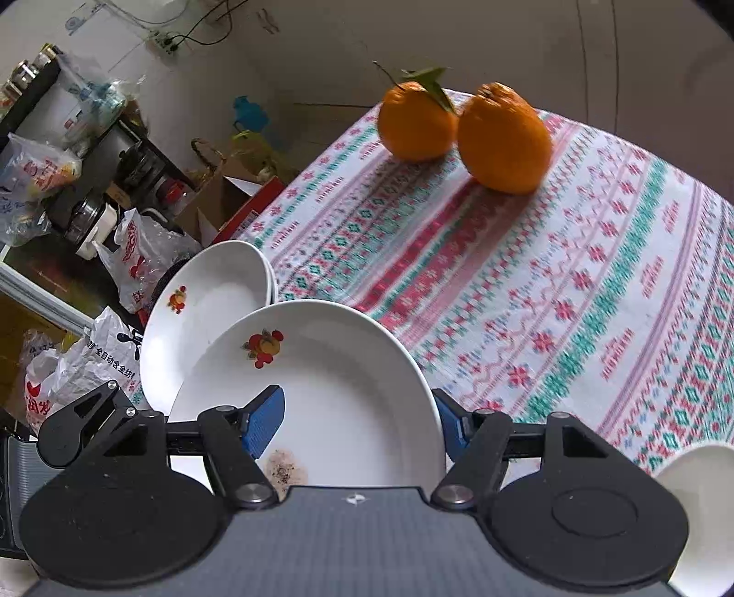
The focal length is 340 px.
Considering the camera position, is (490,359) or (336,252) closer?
(490,359)

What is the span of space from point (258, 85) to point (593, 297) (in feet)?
6.117

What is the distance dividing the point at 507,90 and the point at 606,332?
0.594 ft

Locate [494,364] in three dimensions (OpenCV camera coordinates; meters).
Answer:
(0.090, 0.031, 0.207)

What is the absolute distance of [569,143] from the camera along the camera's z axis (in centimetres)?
24.7

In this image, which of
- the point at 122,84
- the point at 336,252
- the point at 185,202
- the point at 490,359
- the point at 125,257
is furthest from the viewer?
the point at 185,202

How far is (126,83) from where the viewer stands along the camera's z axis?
773mm

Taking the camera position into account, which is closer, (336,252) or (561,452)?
(561,452)

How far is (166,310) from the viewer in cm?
34.0

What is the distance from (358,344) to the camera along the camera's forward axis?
0.157 metres

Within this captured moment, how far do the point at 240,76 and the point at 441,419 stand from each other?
74.22 inches

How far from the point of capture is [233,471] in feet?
0.207

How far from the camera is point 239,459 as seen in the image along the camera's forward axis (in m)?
0.067

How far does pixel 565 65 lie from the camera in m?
0.541

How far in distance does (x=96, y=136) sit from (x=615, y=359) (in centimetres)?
150.0

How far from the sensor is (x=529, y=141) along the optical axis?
0.199m

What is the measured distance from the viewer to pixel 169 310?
340 mm

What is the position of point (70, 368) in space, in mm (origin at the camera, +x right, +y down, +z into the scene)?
(-762, 138, 671)

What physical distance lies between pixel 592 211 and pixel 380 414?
23.0 centimetres

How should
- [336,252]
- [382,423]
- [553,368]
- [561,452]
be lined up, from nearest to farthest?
[561,452] < [382,423] < [553,368] < [336,252]

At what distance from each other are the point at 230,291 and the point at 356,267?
13.5 cm

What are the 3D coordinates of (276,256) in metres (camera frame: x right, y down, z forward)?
(-0.079, -0.061, 0.337)
